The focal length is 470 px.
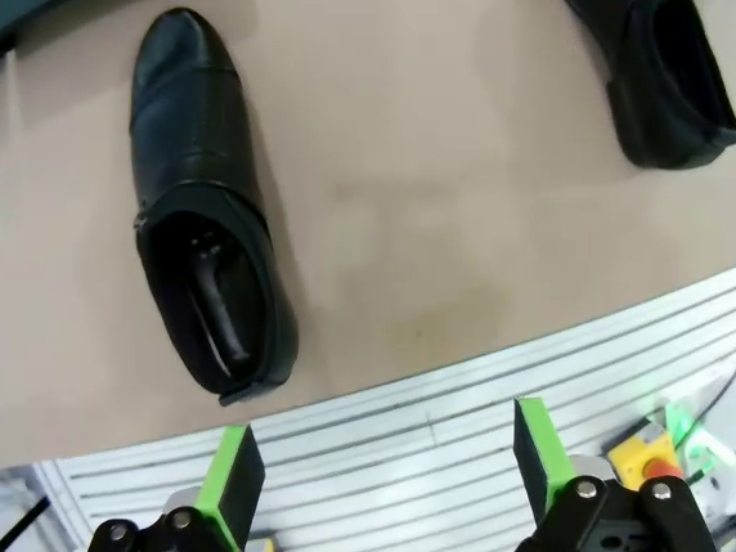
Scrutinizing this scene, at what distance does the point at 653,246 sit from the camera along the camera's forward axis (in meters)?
0.34

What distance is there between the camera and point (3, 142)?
0.998 feet

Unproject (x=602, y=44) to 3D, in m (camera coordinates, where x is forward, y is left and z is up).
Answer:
(0.303, -0.182, 0.183)

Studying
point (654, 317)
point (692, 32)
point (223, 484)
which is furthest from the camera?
point (654, 317)

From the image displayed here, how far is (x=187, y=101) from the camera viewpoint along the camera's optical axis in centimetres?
26.6

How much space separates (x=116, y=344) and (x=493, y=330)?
0.962 feet

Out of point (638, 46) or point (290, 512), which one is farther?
point (290, 512)

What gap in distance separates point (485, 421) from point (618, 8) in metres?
0.43

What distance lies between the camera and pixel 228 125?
0.27 m

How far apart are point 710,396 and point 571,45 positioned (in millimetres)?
501

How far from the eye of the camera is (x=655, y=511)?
0.08m

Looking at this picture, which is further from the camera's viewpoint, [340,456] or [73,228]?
[340,456]

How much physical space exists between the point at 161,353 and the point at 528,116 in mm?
332

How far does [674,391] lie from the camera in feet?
1.66

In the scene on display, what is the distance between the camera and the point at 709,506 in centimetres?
49.2

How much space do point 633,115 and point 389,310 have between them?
0.24 meters

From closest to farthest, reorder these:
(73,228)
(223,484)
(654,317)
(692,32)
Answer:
(223,484) < (692,32) < (73,228) < (654,317)

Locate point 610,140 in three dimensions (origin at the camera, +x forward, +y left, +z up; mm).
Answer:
(331, -194, 110)

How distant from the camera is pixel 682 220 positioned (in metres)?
0.34

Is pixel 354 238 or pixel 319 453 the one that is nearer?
pixel 354 238

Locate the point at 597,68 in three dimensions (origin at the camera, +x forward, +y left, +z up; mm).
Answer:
(323, -185, 170)

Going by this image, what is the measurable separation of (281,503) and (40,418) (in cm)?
29.0

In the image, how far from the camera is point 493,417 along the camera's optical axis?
1.629ft
